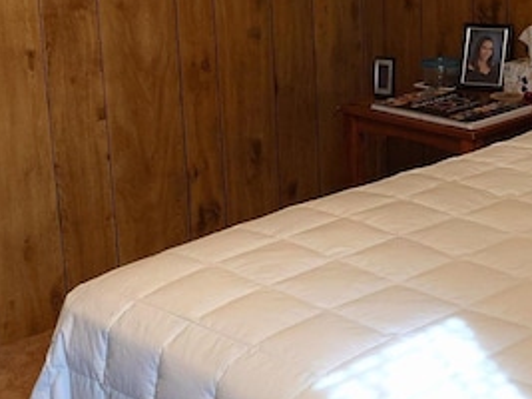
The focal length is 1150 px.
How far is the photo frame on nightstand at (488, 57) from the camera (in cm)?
356.2
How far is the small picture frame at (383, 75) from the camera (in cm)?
371.3
